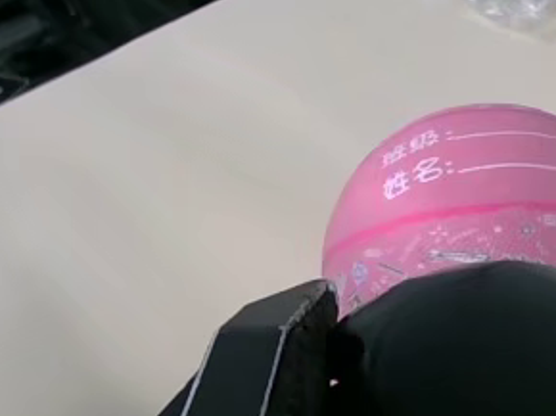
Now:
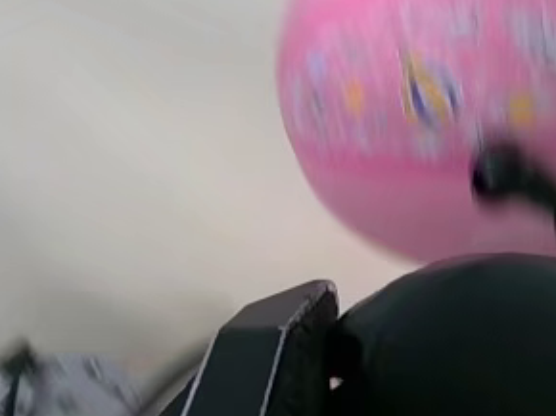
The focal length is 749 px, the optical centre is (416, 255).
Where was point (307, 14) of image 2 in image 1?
[350, 207]
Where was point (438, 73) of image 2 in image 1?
hidden
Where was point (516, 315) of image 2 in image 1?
on the gripper
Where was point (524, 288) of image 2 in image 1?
on the gripper
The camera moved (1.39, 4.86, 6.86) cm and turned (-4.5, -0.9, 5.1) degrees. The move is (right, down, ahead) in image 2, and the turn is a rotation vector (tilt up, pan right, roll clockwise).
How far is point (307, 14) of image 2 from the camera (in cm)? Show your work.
In image 1: (350, 207)
Lens distortion: small
With the camera's turn undone = (350, 207) rotated by (4.5, 0.9, -5.1) degrees = (355, 153)
Parallax in y = 153 - 14 = 139 px
Pixels from centre = 153 - 255 = -102 px
Depth = (focal length × move down - pixels from centre × move ahead) / parallax = (749 × 4.86 - (-102) × 6.86) / 139 = (3640.14 - (-699.72)) / 139 = 4339.86 / 139 = 31.2 cm
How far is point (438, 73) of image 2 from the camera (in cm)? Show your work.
In image 1: hidden, so can't triangulate
Depth by eye ≈ 27.0 cm
